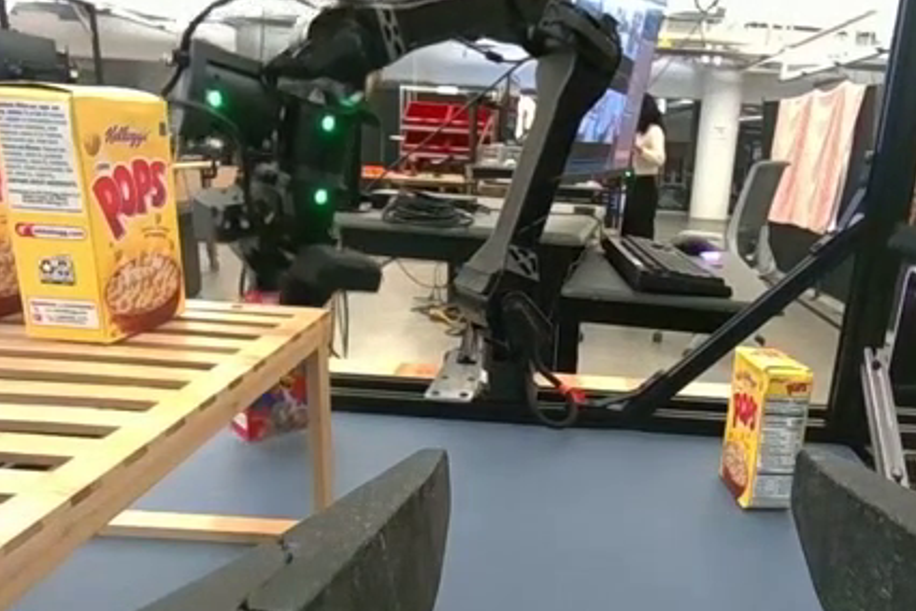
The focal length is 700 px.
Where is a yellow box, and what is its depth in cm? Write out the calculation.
Position in the image: (773, 381)
Edges: (757, 506), (775, 352)
Apparent span = sqrt((775 - 757)^2 + (506 - 352)^2) = 155 px
Physical span: about 12.8 cm
Depth = focal length * physical span / apparent span = 700 * 12.8 / 155 = 57.8 cm
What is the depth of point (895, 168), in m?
0.649
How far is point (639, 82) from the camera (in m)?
1.389
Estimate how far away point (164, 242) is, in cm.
38.7
